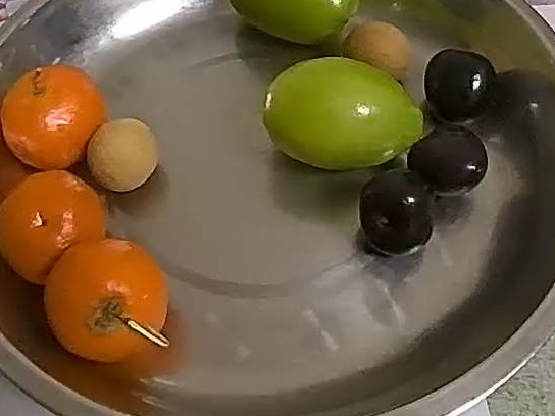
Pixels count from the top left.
Which way should the wrist camera pan, left or right, to bring the small tan fruit located at column 120, row 156 to the middle of the image? Answer: left
If a robot that mixes up left and right were told to grab the one on the left in this view, which of the small tan fruit located at column 120, row 156 or the green fruit located at column 336, row 114 would it grab? Answer: the green fruit
If the green fruit located at column 336, row 114 were tagged 'large' and the silver bowl located at column 313, row 345 tagged 'small', would the tags be wrong? Answer: yes
